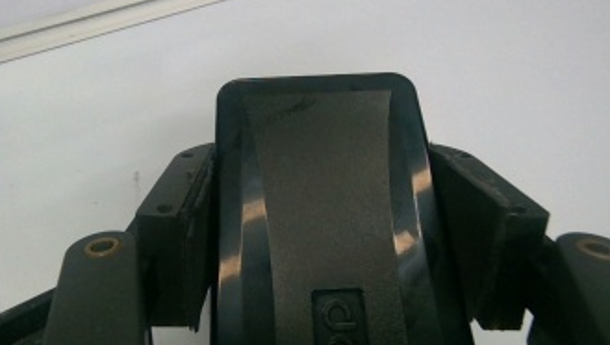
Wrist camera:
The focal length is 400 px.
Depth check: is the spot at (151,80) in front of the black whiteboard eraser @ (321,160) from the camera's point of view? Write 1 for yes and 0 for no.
0
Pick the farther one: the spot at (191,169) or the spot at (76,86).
spot at (76,86)
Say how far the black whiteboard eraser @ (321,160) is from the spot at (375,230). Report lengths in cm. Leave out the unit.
1.8
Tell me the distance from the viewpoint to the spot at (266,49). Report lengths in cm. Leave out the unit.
16.9
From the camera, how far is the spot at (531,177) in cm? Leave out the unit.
16.0
